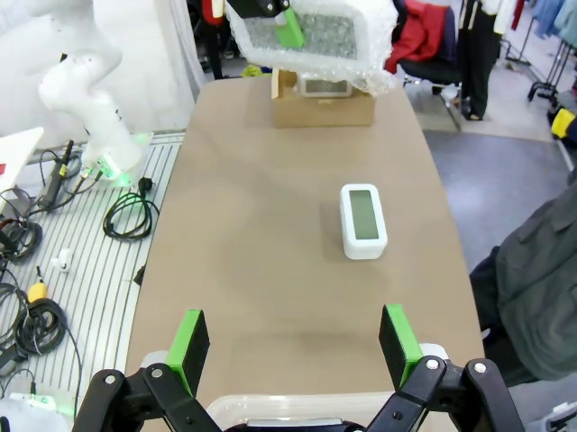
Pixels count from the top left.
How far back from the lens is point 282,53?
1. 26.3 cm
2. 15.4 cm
1. 26.3 cm
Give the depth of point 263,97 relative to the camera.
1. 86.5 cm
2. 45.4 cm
1. 86.5 cm
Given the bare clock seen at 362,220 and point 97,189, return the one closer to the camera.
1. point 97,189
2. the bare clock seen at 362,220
2. the bare clock seen at 362,220
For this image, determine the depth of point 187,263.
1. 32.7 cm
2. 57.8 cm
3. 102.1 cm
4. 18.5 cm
2. 57.8 cm
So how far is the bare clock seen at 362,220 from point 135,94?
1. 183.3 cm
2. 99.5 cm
1. 183.3 cm
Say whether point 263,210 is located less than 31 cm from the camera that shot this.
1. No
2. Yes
1. No
